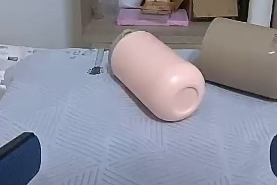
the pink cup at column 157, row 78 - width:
6.2 cm
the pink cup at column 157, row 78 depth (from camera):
33.4 cm
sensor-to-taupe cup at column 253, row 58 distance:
36.8 cm
